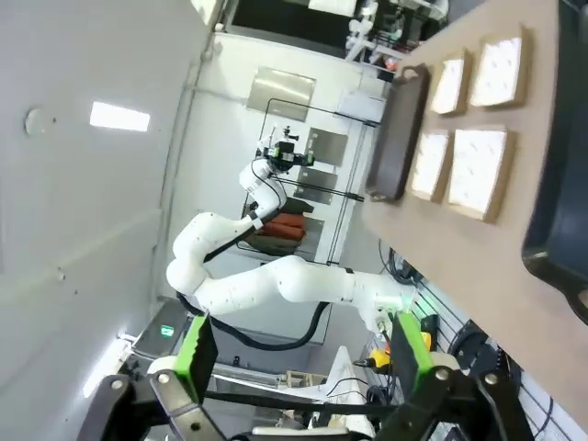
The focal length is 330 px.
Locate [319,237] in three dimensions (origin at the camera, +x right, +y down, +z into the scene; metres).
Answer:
(0.331, 0.128, 4.555)

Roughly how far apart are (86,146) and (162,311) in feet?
9.723

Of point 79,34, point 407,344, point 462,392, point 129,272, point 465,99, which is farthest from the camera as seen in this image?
point 129,272

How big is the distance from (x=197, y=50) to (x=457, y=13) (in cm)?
308.5

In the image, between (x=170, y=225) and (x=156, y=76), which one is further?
(x=170, y=225)

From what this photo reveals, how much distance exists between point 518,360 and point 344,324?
151.92 inches

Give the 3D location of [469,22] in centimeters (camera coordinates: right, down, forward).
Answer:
(38.2, -45.2, 56.2)

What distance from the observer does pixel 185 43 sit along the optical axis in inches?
130.67

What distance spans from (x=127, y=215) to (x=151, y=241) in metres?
0.811

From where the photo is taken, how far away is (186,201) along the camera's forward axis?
14.404ft

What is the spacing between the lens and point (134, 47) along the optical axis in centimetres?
232.9

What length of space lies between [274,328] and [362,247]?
1933mm

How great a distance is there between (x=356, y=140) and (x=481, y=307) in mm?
4139

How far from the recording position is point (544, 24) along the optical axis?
0.326 meters

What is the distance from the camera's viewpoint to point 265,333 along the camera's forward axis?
4801 millimetres

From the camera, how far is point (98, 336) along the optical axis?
279.6 centimetres

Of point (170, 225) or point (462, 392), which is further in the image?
point (170, 225)

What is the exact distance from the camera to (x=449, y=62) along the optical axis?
2.020ft

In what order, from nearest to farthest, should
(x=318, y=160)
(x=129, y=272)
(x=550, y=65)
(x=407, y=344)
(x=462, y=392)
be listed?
(x=462, y=392), (x=407, y=344), (x=550, y=65), (x=129, y=272), (x=318, y=160)

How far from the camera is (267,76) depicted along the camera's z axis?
4.147m

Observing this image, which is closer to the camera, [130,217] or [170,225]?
[130,217]

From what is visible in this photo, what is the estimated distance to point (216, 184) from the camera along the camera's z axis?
4365mm

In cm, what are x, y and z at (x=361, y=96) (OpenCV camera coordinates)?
(86.6, -171.1, 406.5)
